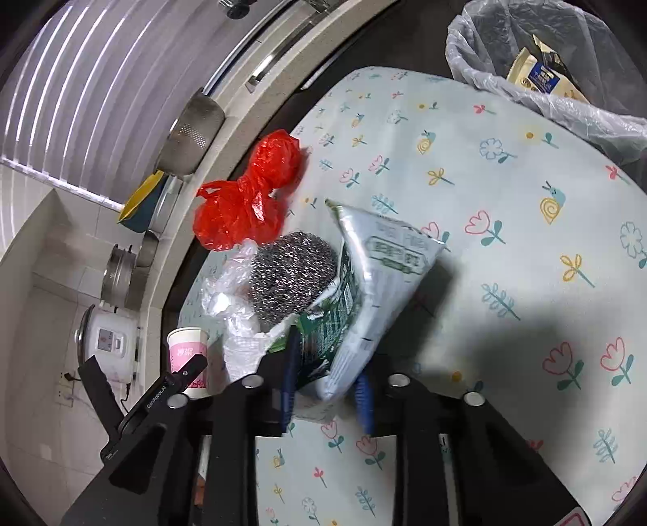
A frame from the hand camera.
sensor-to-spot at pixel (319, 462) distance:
13.7 centimetres.
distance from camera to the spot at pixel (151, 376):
43.4 centimetres.
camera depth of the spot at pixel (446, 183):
13.0 centimetres.
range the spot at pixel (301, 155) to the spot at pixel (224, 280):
17.0 centimetres.
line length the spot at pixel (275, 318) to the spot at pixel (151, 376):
49.5 centimetres.
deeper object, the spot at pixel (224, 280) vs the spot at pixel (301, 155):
The spot at pixel (301, 155).
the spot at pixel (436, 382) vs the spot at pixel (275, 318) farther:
The spot at pixel (275, 318).
